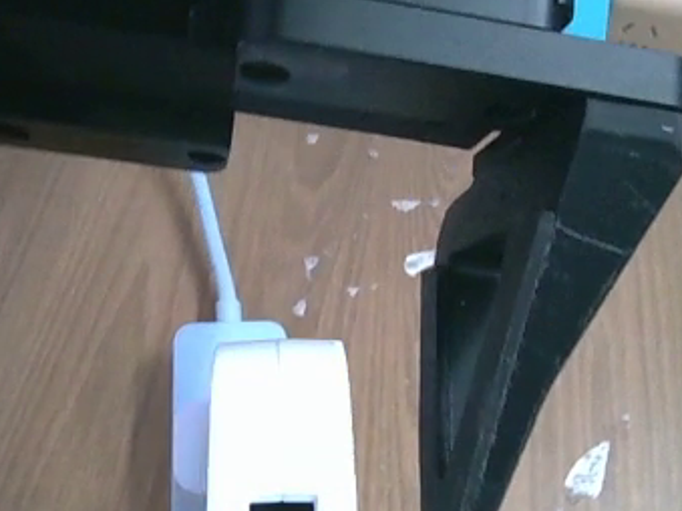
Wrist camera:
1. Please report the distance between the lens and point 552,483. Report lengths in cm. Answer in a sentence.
Measured from the camera, point 552,483 is 30.7 centimetres away.
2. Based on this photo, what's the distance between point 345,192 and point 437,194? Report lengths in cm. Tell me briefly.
Straight-line distance, point 345,192 to point 437,194: 4.5 centimetres.
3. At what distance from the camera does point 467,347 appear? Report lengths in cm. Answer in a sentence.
Judging by eye, point 467,347 is 16.0 centimetres from the camera.
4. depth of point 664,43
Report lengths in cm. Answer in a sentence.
The distance from the camera to point 664,43 is 43.8 centimetres.
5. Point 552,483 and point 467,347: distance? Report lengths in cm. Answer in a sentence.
The estimated distance from point 467,347 to point 552,483 is 17.3 centimetres.
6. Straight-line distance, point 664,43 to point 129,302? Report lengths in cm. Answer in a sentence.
The distance separating point 664,43 and point 129,302 is roughly 30.8 centimetres.
